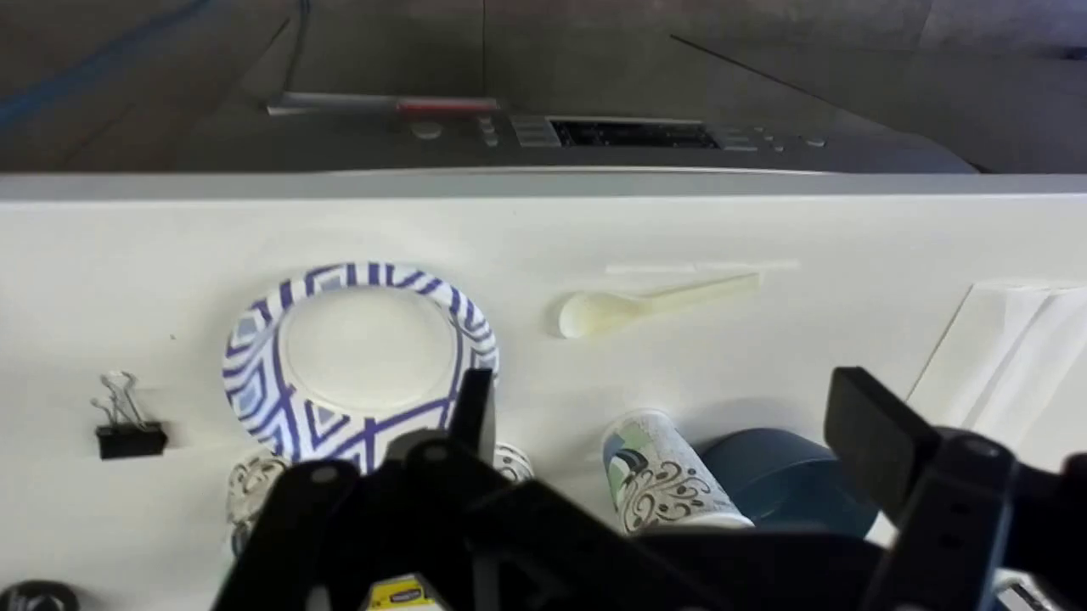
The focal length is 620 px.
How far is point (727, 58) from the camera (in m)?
0.96
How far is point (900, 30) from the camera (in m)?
1.34
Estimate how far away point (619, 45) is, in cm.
120.8
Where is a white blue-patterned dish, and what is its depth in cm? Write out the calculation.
Position in the image: (364, 348)
Edges: (243, 426), (462, 294)
Span in the image = √((462 - 243)² + (426 - 294)²) = 256 px
True span ≈ 14.6 cm
Distance = focal length × true span / span in the image = 620 × 14.6 / 256 = 35.4 cm
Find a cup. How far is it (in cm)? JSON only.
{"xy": [667, 479], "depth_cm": 41.1}
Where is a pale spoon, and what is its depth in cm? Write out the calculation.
Position in the image: (655, 305)
Edges: (557, 318), (748, 291)
Span in the image = √((748 - 557)² + (318 - 291)²) = 193 px
True span ≈ 13.8 cm
Distance = focal length × true span / span in the image = 620 × 13.8 / 193 = 44.3 cm
